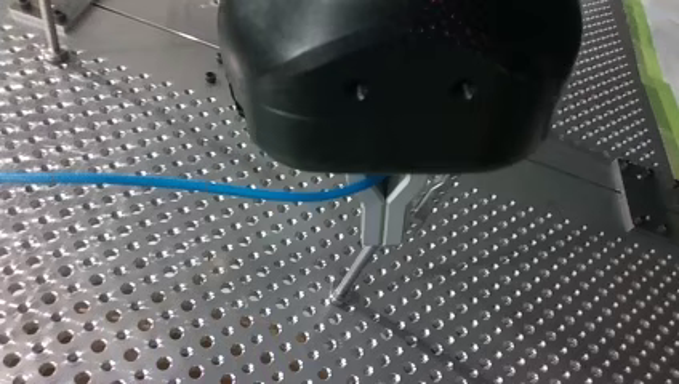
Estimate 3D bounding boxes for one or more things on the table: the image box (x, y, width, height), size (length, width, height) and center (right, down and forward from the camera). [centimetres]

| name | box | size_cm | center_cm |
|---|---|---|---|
| metal post | [331, 246, 49, 58] | [1.0, 0.8, 7.1] | [0.8, 5.9, 33.1] |

